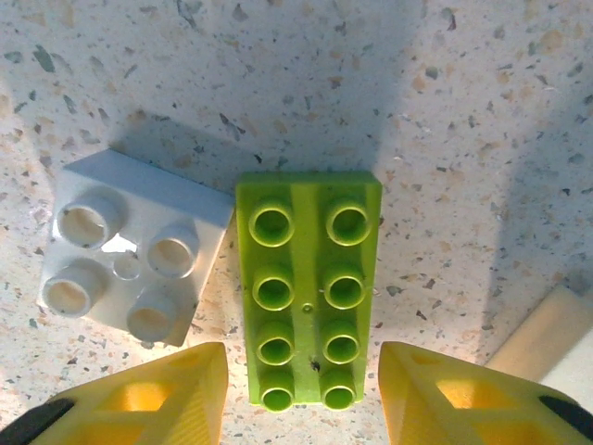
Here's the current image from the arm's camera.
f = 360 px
By my estimate, the white lego at (130, 250) is 0.07 metres from the camera.
Straight-line distance, the green lego at (307, 287) to the white lego at (130, 250): 0.04 metres.
Measured point to point, pixel (32, 174) and pixel (524, 59) are 0.11 metres apart.
Pixel (226, 38) lies at a distance from pixel (518, 282) of about 0.10 metres.
Of the two, pixel (209, 99) and pixel (199, 342), the one nearest the camera is pixel (209, 99).
